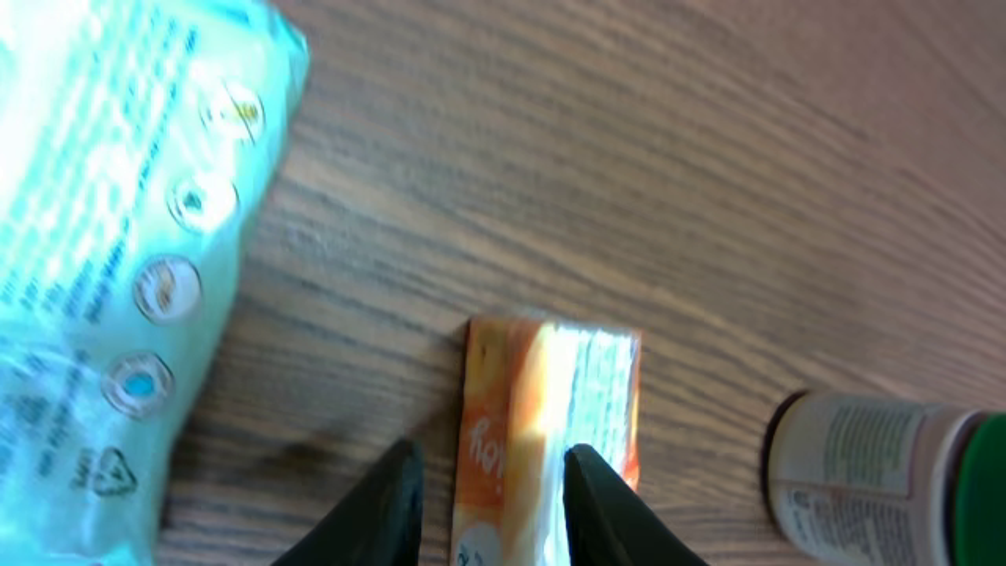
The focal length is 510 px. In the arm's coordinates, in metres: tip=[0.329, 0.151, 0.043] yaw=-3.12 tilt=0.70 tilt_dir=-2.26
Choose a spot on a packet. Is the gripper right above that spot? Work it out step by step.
Packet: pixel (151, 85)
Spot straight below the gripper: (491, 464)
Offset right in the picture ≈ -0.060 m
Offset up in the picture ≈ 0.071 m
Picture right, in the arm's axes = (cos(yaw), sin(yaw)) = (cos(-3.12), sin(-3.12)) = (-1.000, -0.022)
Picture up, in the arm's axes = (-sin(yaw), cos(yaw)) = (0.022, -1.000)
Move = offset right × picture right + offset up × picture up = -0.060 × (-1.000, -0.022) + 0.071 × (0.022, -1.000) = (0.062, -0.070) m
Goal = tip + move = (0.329, 0.151) + (0.062, -0.070) = (0.391, 0.081) m
Length of the move = √(0.062² + (-0.070)²) = 0.094 m
Lined up (within 0.02 m)? 0.094 ≥ 0.02, so no
